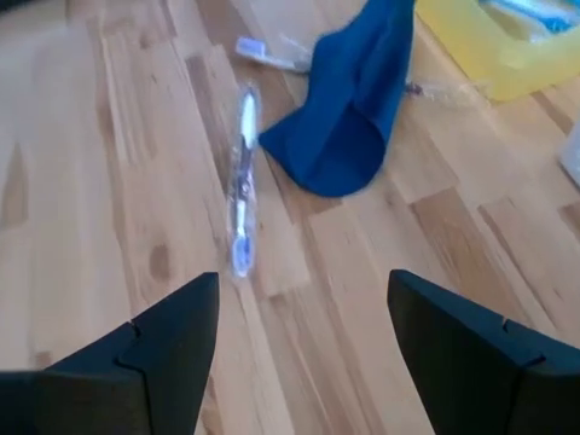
* **camera-to-point (125, 231) distance:** 0.330 m
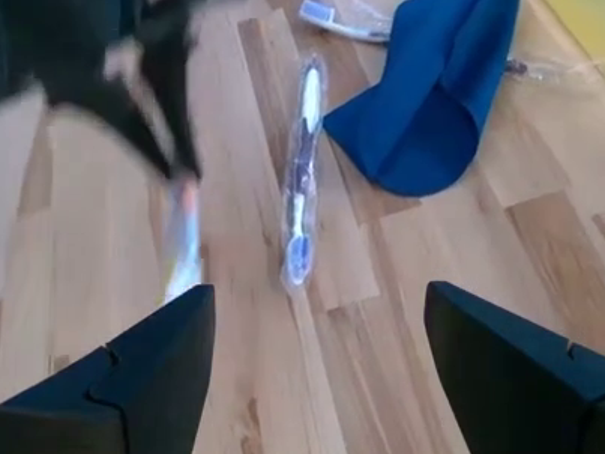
* **camera-to-point (234, 317) distance:** 0.310 m
